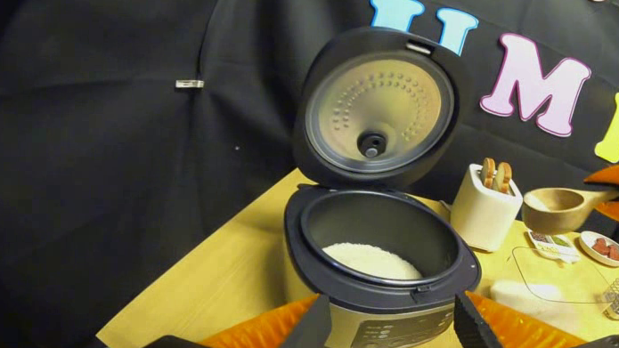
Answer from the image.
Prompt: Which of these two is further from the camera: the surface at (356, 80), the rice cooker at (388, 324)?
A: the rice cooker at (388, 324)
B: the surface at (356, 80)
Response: B

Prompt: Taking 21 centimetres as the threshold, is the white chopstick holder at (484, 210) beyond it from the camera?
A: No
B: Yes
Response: B

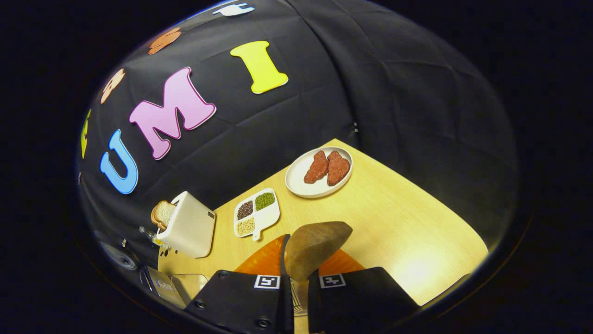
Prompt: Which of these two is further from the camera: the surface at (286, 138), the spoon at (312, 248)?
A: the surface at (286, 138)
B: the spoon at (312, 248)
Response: A

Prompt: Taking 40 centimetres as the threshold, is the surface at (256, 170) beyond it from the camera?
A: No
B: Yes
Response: B

